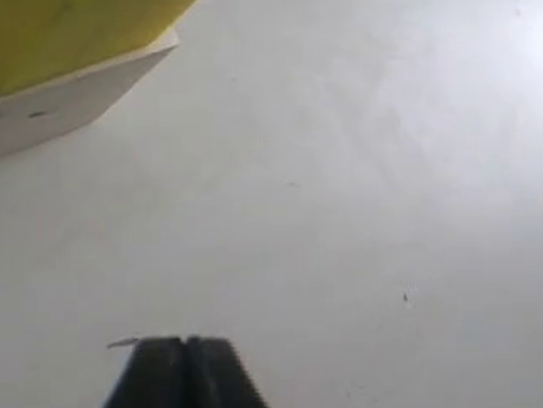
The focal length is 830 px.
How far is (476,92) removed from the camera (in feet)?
1.593

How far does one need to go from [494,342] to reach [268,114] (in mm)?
165

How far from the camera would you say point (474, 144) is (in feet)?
1.550

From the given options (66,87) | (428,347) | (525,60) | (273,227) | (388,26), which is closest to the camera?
(66,87)

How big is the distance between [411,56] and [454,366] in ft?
0.544

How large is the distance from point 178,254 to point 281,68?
116 mm

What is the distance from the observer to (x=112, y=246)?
336 millimetres

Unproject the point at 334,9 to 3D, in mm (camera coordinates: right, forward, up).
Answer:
(33, 443, 103)

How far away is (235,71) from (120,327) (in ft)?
0.452

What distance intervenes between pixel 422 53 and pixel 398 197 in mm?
91

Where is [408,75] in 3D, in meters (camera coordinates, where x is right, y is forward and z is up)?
(0.073, 0.460, 0.070)

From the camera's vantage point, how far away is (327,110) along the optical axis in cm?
42.1

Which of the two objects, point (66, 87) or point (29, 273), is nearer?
point (66, 87)

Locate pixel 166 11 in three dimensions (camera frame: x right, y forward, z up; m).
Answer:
(-0.031, 0.246, 0.058)

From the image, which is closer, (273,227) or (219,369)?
(219,369)

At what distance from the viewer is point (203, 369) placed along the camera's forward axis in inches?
4.08

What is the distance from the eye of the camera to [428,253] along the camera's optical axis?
16.99 inches

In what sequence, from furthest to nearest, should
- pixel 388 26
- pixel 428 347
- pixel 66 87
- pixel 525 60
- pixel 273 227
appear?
pixel 525 60 → pixel 388 26 → pixel 428 347 → pixel 273 227 → pixel 66 87

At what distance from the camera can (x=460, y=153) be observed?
0.465m

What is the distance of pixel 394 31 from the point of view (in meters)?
0.464

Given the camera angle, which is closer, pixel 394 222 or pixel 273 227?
pixel 273 227

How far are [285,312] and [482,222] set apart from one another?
141 millimetres

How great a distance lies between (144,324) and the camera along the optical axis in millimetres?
335
